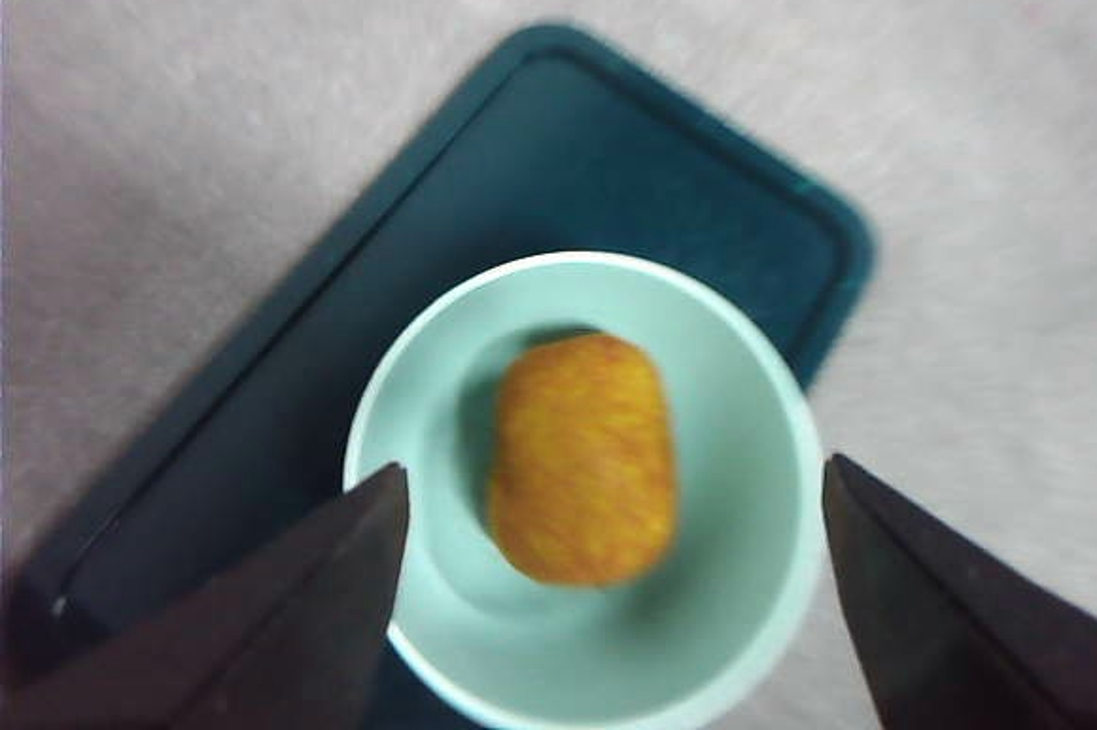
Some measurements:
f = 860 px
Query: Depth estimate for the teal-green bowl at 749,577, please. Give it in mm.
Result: Approx. 231mm
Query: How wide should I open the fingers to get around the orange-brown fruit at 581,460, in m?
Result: Approx. 0.05m
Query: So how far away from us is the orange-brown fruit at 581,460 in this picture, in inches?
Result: Approx. 9in
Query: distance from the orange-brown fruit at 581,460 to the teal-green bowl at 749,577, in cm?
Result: Approx. 5cm
